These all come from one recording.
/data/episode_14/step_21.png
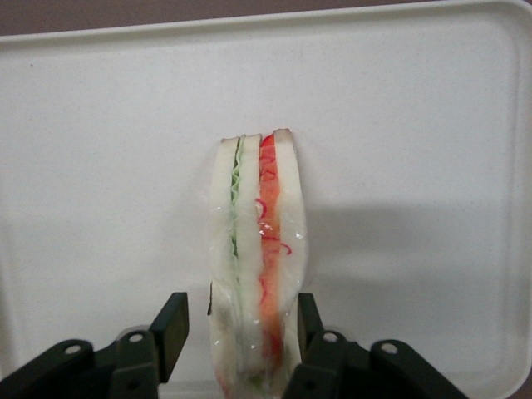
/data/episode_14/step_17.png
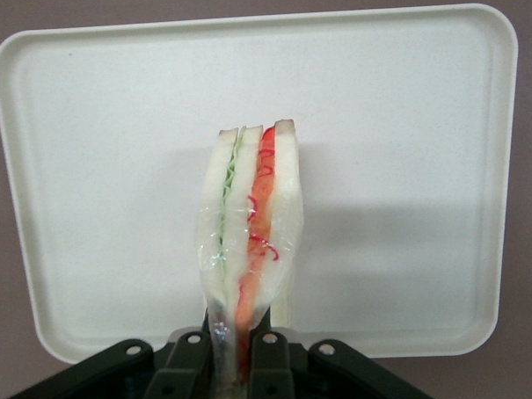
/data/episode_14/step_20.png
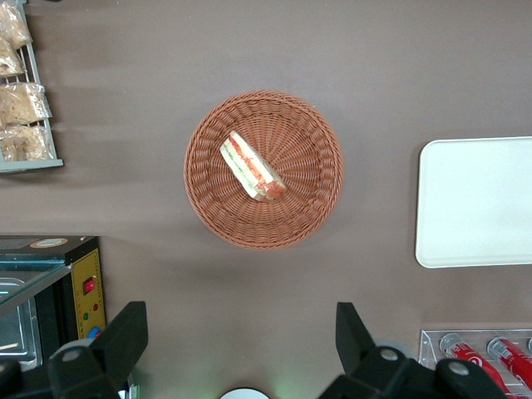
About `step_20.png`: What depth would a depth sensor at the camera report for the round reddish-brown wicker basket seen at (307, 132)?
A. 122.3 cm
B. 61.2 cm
B. 61.2 cm
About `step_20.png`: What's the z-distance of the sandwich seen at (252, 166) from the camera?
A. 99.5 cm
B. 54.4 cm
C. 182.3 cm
B. 54.4 cm
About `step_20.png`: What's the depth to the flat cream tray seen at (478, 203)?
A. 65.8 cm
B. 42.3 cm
A. 65.8 cm
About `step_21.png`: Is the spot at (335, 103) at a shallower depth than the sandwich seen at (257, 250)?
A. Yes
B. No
B. No
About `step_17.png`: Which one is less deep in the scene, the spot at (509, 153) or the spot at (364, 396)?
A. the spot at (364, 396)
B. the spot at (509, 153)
A. the spot at (364, 396)
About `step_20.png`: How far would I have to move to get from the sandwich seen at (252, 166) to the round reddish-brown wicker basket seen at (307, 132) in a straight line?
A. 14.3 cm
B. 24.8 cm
A. 14.3 cm
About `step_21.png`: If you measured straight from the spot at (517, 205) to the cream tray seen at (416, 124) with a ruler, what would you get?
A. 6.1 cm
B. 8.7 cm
B. 8.7 cm
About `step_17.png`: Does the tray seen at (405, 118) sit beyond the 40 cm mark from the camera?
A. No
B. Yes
A. No
